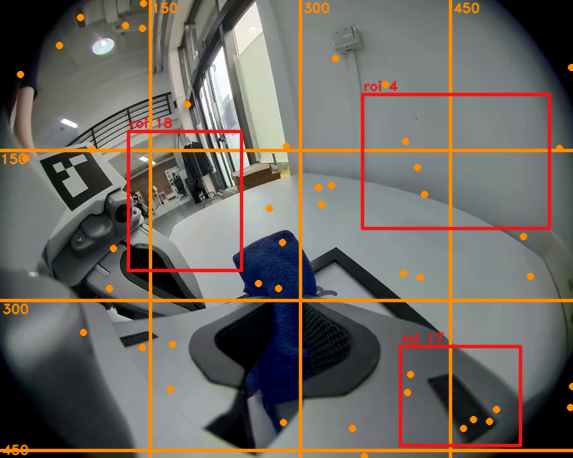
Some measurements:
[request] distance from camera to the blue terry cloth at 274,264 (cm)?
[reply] 11.3 cm
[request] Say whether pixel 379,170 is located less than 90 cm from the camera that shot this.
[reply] yes
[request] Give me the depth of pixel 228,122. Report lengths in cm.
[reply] 136.5 cm
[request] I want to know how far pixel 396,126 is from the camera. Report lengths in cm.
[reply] 26.5 cm
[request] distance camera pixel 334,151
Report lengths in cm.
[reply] 46.5 cm
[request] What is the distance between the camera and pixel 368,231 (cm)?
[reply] 19.2 cm
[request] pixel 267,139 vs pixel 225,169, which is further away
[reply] pixel 225,169
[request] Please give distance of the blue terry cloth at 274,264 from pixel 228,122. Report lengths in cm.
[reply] 199.3 cm
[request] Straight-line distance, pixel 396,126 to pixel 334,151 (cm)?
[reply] 23.6 cm
